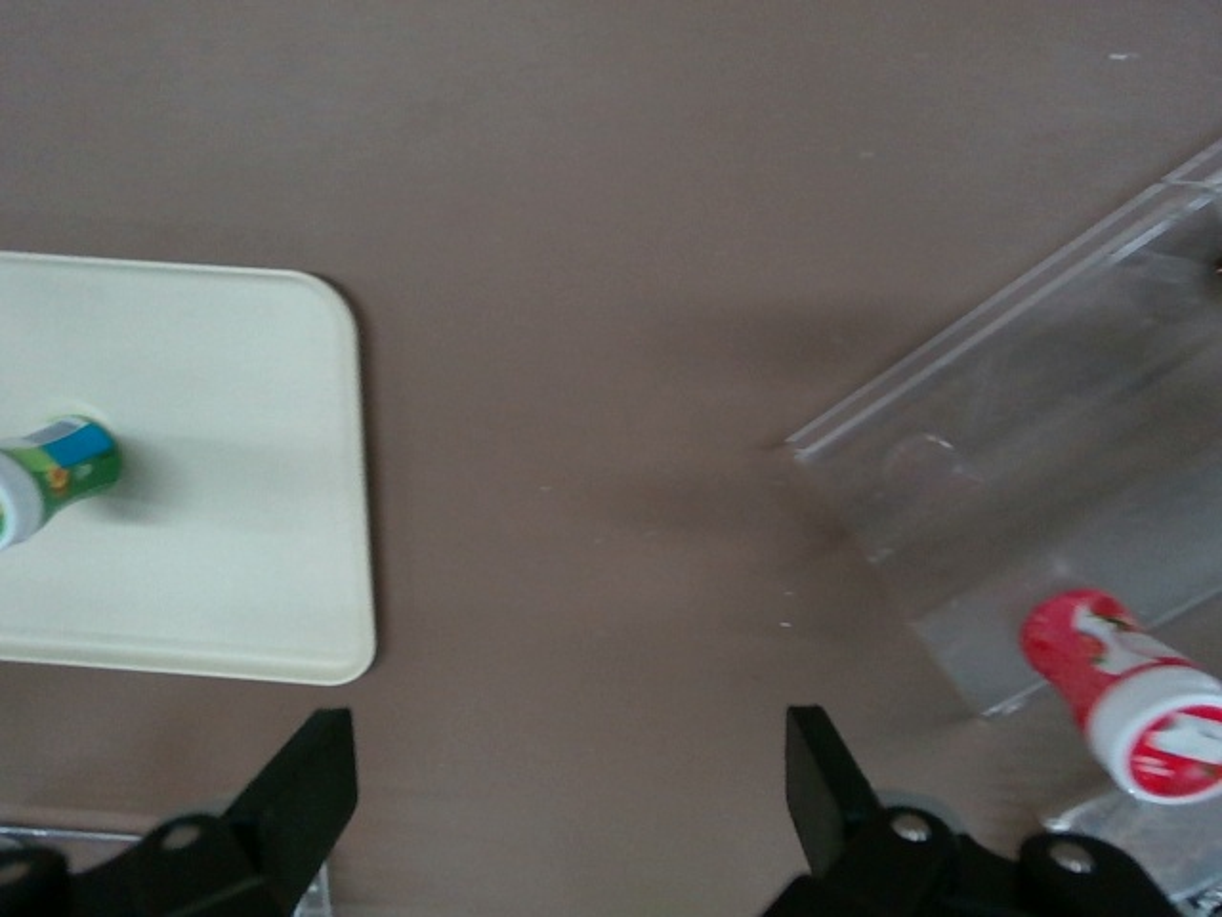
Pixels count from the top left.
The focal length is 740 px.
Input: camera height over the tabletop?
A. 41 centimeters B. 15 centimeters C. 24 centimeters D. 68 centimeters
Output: A
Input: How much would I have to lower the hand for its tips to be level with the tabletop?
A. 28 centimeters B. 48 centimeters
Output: A
